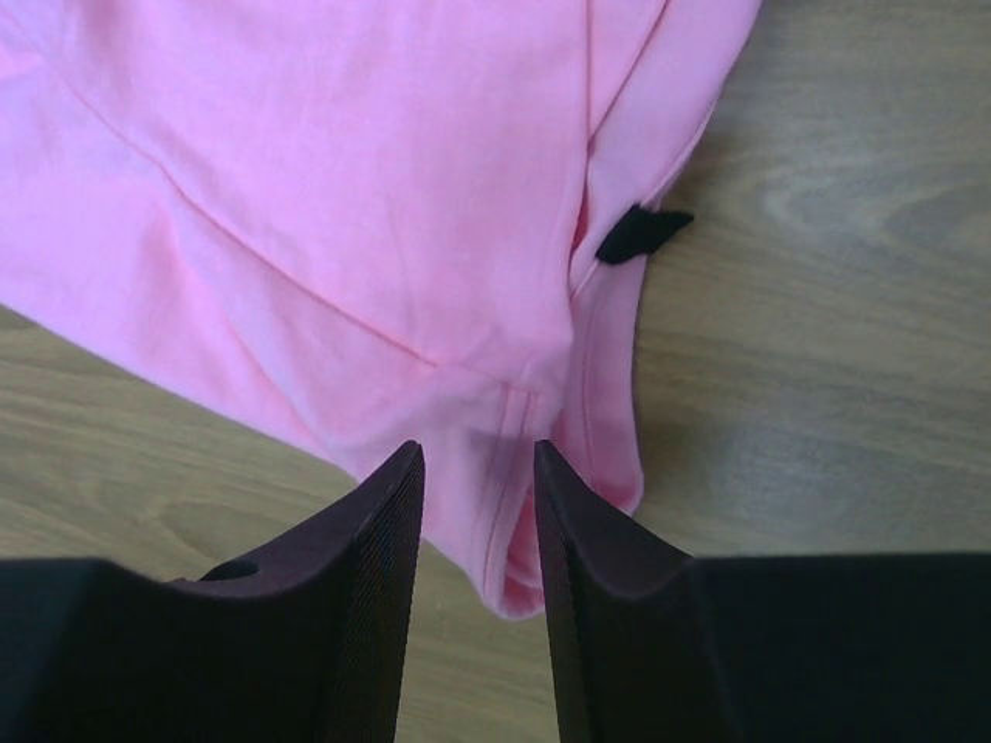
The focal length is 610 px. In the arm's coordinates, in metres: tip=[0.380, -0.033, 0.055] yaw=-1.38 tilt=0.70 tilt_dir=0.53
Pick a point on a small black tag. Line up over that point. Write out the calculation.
Small black tag: pixel (641, 231)
Going straight down, the gripper lands at: (498, 432)
Gap right in the picture ≈ 0.037 m
Gap up in the picture ≈ 0.052 m
Picture right, in the arm's axes = (cos(yaw), sin(yaw)) = (cos(-1.38), sin(-1.38)) = (0.190, -0.982)
Picture up, in the arm's axes = (-sin(yaw), cos(yaw)) = (0.982, 0.190)
Move = gap right × picture right + gap up × picture up = 0.037 × (0.190, -0.982) + 0.052 × (0.982, 0.190) = (0.058, -0.026) m
Target = tip + move = (0.380, -0.033) + (0.058, -0.026) = (0.438, -0.059) m
Length of the move = √(0.058² + (-0.026)²) = 0.064 m
Already lined up (within 0.02 m)? 0.064 ≥ 0.02, so no
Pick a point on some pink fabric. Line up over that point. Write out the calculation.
Pink fabric: pixel (321, 215)
Going straight down, the gripper lands at: (498, 432)
Gap right in the picture ≈ -0.055 m
Gap up in the picture ≈ 0.058 m
Picture right, in the arm's axes = (cos(yaw), sin(yaw)) = (cos(-1.38), sin(-1.38)) = (0.190, -0.982)
Picture up, in the arm's axes = (-sin(yaw), cos(yaw)) = (0.982, 0.190)
Move = gap right × picture right + gap up × picture up = -0.055 × (0.190, -0.982) + 0.058 × (0.982, 0.190) = (0.047, 0.065) m
Target = tip + move = (0.380, -0.033) + (0.047, 0.065) = (0.427, 0.032) m
Length of the move = √(0.047² + 0.065²) = 0.080 m
Already lined up (within 0.02 m)? 0.080 ≥ 0.02, so no
